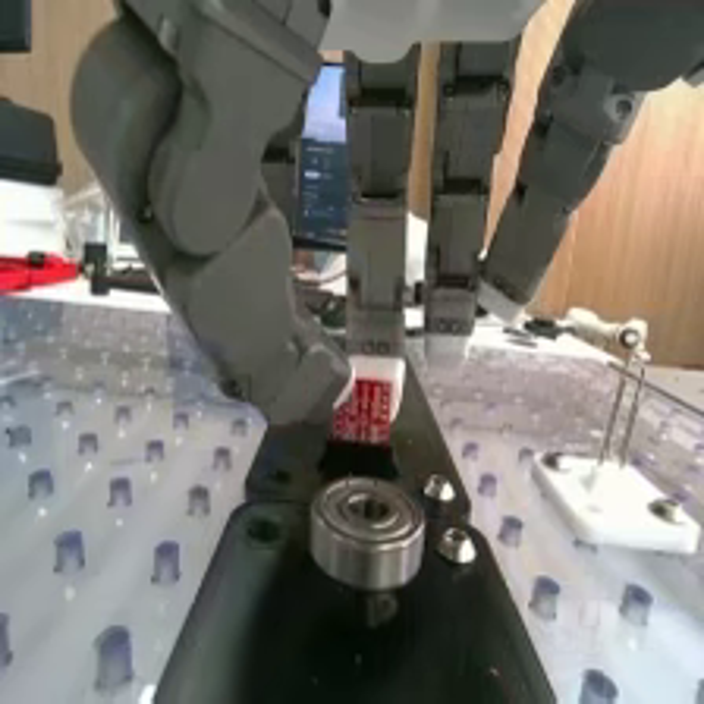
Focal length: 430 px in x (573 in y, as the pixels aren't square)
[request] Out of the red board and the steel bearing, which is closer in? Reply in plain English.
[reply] The steel bearing.
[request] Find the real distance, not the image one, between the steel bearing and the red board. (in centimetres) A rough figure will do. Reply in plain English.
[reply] My estimate is 7 cm.
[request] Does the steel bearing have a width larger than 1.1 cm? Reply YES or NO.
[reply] YES
